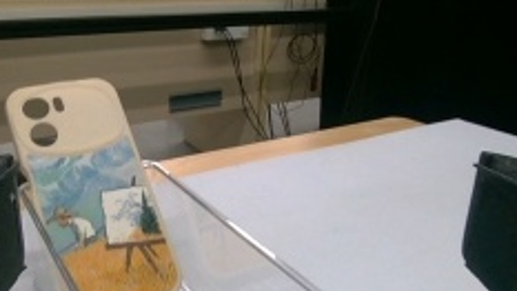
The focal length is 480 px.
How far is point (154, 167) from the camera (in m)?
0.355
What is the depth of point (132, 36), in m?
1.548
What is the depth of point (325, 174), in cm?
52.5
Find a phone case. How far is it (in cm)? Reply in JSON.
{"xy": [92, 196], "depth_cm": 31.9}
